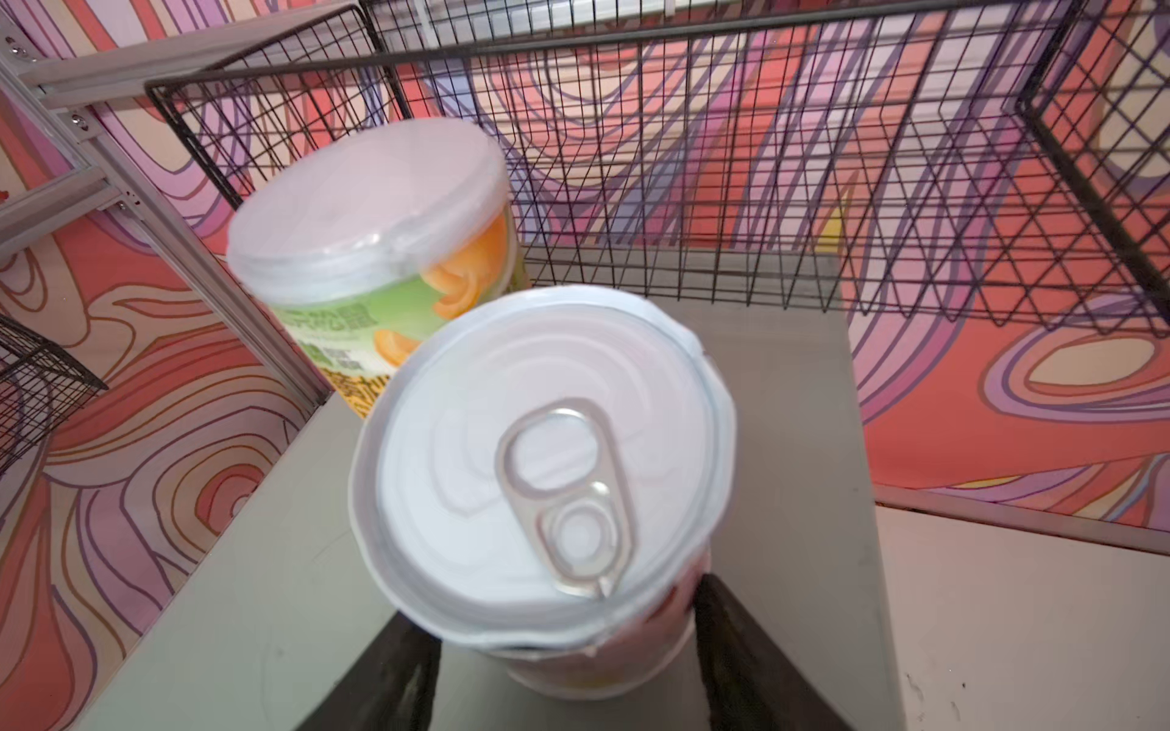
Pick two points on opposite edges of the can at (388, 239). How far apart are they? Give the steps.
True size ≈ 7.0 cm
Edge pixels: (282, 326), (499, 150)
Size in pixels = √((499 − 282)² + (326 − 150)²) = 279 px
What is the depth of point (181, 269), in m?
0.55
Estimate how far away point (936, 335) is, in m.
0.35
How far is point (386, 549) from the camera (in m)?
0.07
